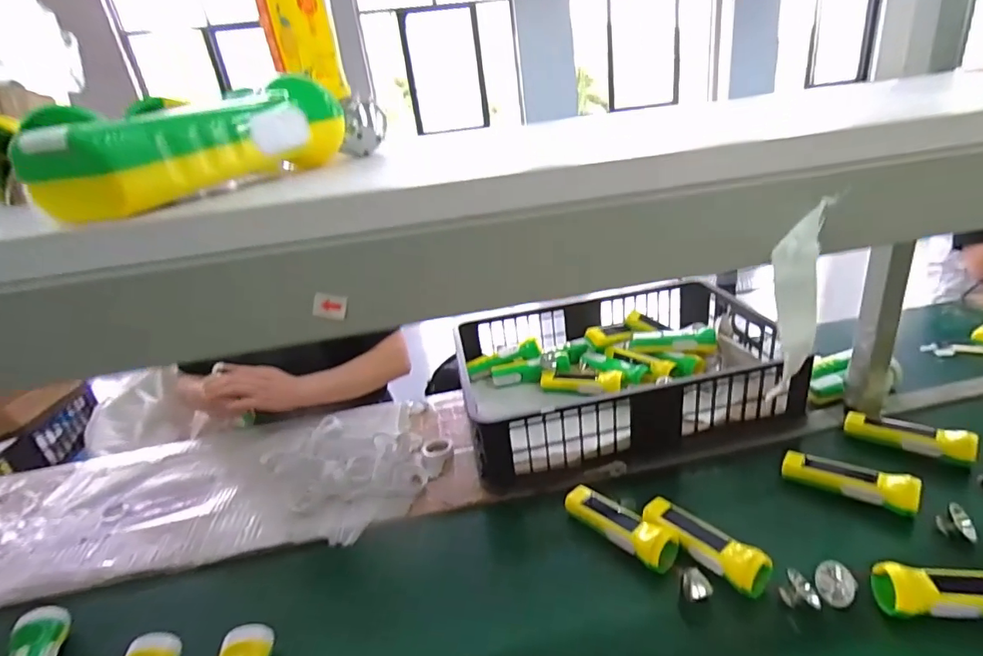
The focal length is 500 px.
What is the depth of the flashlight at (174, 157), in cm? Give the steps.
Edges: (13, 172), (344, 128)
Physical span ≈ 16.9 cm
Span in pixels = √((344 − 13)² + (172 − 128)²) = 334 px
Depth = focal length × physical span ÷ span in pixels = 500 × 16.9 ÷ 334 = 25.3 cm
